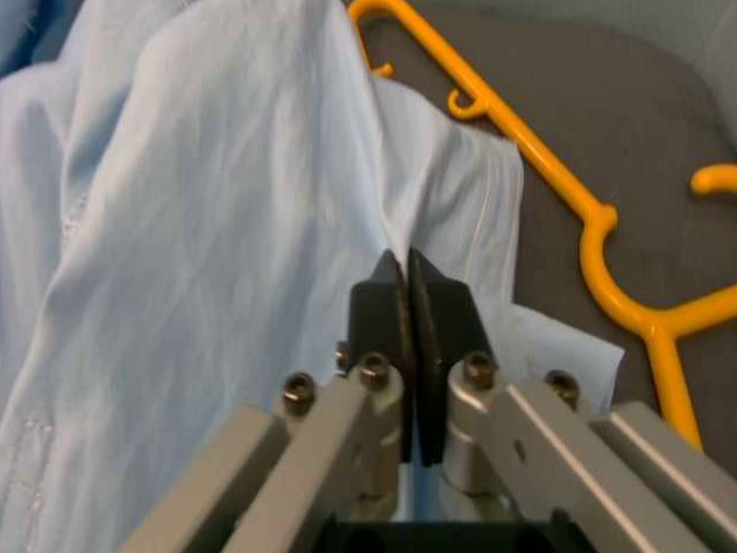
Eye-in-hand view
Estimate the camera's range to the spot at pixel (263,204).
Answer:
16.1 centimeters.
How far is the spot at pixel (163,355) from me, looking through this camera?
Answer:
14.1 centimeters.
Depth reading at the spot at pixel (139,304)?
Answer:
14.2 centimeters.
